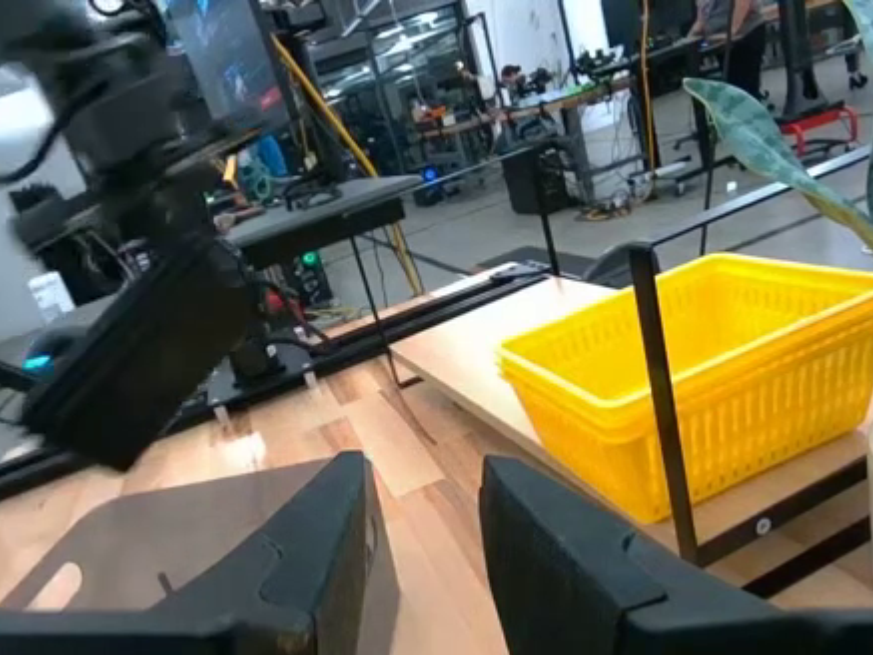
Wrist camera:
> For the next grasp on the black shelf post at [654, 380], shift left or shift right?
Right.
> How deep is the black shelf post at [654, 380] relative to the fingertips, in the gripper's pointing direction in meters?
~0.124 m.
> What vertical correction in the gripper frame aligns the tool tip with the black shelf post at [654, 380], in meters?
Down by 0.034 m.
